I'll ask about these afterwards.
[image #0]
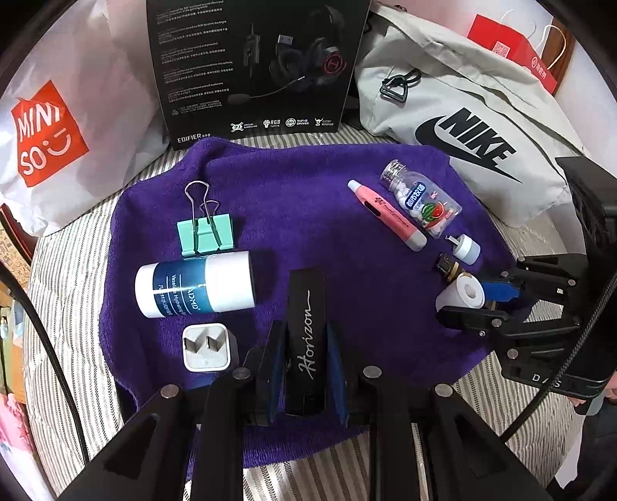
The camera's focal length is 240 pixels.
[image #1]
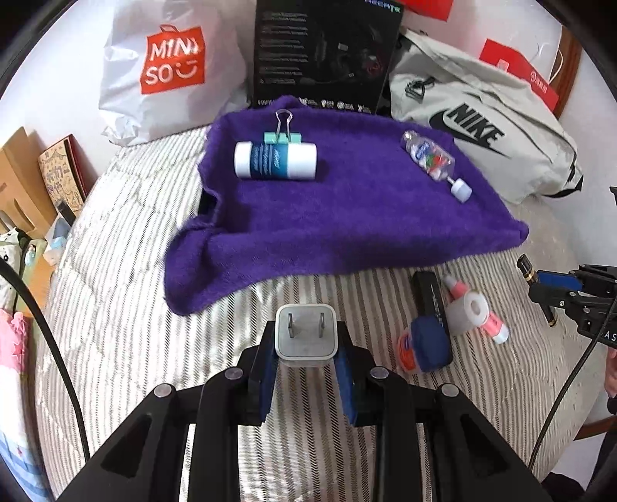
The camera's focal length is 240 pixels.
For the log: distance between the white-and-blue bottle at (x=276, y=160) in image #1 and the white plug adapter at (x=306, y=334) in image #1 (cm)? approx. 16.3 centimeters
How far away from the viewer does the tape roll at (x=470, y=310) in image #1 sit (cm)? approx. 14.2 centimeters
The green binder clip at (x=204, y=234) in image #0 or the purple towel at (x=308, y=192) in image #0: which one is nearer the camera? the green binder clip
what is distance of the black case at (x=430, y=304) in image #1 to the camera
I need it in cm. approx. 16.4 centimeters
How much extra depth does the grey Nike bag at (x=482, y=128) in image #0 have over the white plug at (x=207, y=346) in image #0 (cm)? approx. 6.2 centimeters
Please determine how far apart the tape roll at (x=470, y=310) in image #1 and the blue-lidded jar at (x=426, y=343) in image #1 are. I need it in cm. approx. 5.4 centimeters
